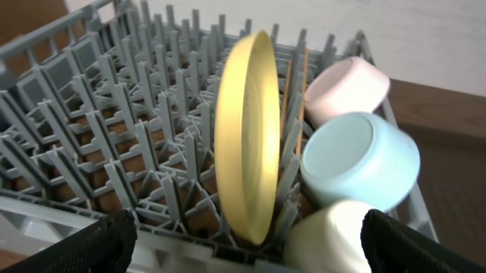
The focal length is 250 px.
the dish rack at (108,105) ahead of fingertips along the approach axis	293 mm
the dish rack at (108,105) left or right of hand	left
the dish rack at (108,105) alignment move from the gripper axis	left: 212 mm / down: 52 mm
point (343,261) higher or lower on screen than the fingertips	lower
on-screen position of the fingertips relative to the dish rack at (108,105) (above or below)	below
